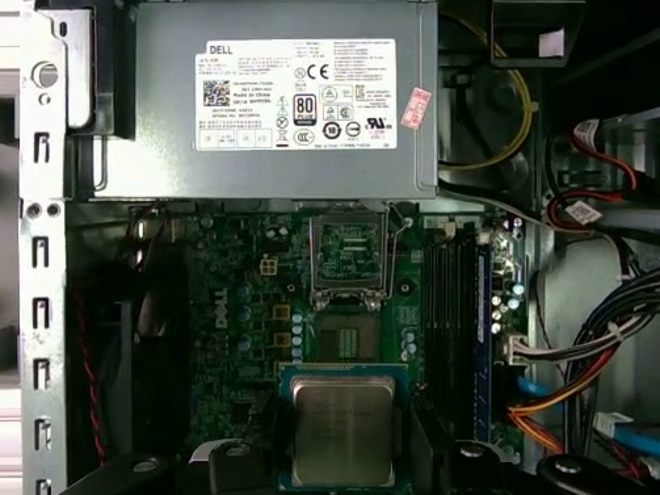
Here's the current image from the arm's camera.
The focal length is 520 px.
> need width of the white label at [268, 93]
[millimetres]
Approximately 41 mm.
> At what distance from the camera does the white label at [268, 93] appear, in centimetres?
Maybe 20.0 cm.
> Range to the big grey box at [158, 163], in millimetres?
Roughly 200 mm.
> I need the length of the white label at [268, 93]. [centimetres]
That's around 7.7 cm.
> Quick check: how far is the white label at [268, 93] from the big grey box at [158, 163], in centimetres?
Straight line: 5.0 cm.
